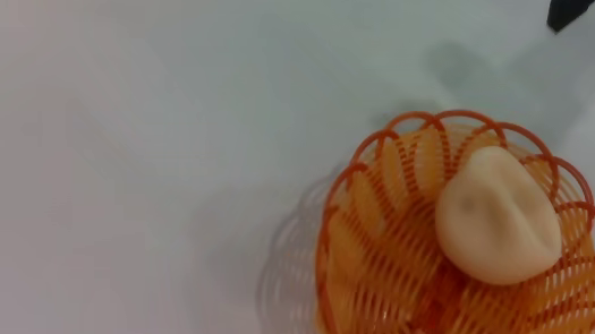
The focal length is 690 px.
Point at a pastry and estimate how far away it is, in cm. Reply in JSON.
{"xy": [495, 217], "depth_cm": 32.2}
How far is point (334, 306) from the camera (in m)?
0.301
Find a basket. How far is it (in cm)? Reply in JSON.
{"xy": [374, 273], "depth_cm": 32.4}
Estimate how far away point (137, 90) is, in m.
0.368
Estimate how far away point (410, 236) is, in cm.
34.5
